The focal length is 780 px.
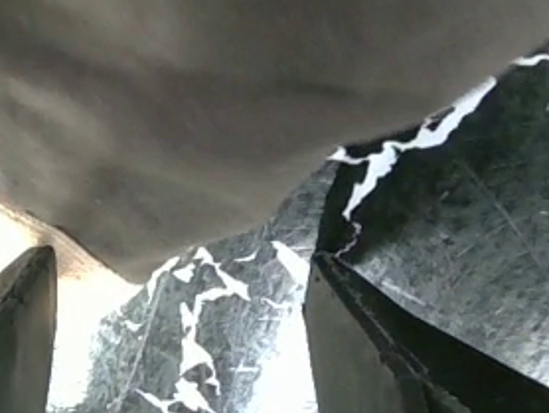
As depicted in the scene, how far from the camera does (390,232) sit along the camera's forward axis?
14.5 cm

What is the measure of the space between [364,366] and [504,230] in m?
0.047

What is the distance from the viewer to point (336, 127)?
0.421 feet

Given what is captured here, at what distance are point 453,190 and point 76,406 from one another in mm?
112

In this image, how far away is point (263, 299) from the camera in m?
0.160

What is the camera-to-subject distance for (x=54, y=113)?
0.133m

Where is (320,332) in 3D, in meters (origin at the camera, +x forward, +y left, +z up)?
(0.143, -0.008, -0.023)

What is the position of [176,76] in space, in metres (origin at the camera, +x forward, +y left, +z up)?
(0.127, 0.016, 0.022)

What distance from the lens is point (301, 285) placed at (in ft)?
0.514

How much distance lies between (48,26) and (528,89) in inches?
3.10

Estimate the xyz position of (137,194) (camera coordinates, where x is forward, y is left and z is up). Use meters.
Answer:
(0.140, 0.025, 0.002)

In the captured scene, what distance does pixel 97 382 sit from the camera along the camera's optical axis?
18.6 centimetres

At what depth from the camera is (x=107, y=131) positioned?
132mm

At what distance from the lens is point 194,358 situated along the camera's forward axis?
0.175m

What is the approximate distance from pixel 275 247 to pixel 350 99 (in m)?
0.039

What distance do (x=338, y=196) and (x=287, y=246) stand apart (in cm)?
1.6

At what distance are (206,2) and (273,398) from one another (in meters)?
0.095

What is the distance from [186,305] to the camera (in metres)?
0.166
